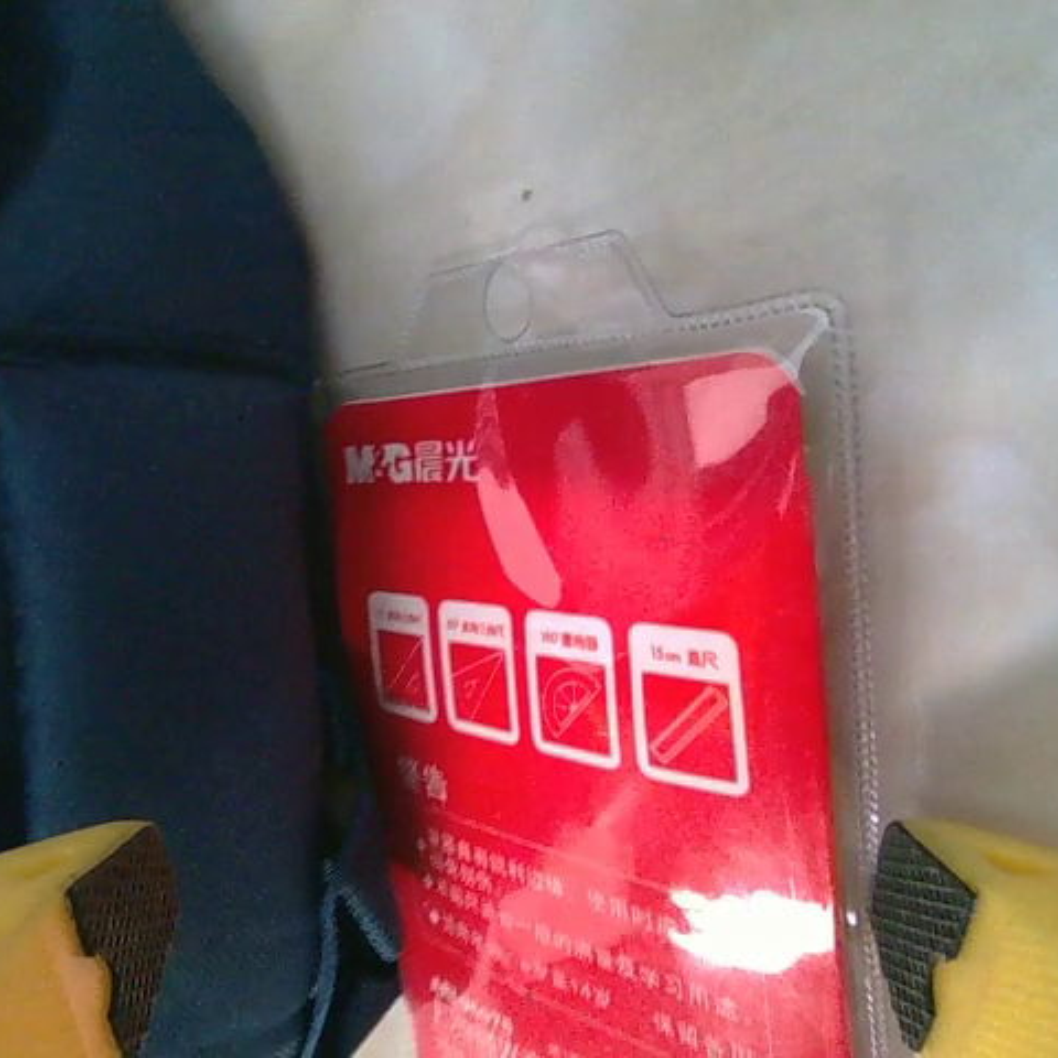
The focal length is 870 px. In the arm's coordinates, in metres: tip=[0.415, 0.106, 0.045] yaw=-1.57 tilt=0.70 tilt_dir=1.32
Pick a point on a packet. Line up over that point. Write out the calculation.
Packet: at (607, 728)
Going straight down, the gripper lands at: (616, 791)
Offset right in the image ≈ -0.001 m
Offset up in the image ≈ 0.008 m
Image right, in the arm's axes = (cos(yaw), sin(yaw)) = (cos(-1.57), sin(-1.57)) = (0.001, -1.000)
Image up, in the arm's axes = (-sin(yaw), cos(yaw)) = (1.000, 0.001)
Move = offset right * image right + offset up * image up = -0.001 * (0.001, -1.000) + 0.008 * (1.000, 0.001) = (0.008, 0.001) m
Target = tip + move = (0.415, 0.106) + (0.008, 0.001) = (0.423, 0.107) m
Distance to move = sqrt(0.008^2 + 0.001^2) = 0.008 m
Lined up to begin with (within 0.02 m)? 0.008 < 0.02, so yes
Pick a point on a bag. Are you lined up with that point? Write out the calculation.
Bag: at (78, 552)
Going straight down, the gripper lands at: (616, 791)
Offset right in the image ≈ -0.050 m
Offset up in the image ≈ 0.031 m
Image right, in the arm's axes = (cos(yaw), sin(yaw)) = (cos(-1.57), sin(-1.57)) = (0.001, -1.000)
Image up, in the arm's axes = (-sin(yaw), cos(yaw)) = (1.000, 0.001)
Move = offset right * image right + offset up * image up = -0.050 * (0.001, -1.000) + 0.031 * (1.000, 0.001) = (0.031, 0.050) m
Target = tip + move = (0.415, 0.106) + (0.031, 0.050) = (0.446, 0.156) m
Distance to move = sqrt(0.031^2 + 0.050^2) = 0.059 m
Lined up (within 0.02 m)? 0.059 >= 0.02, so no
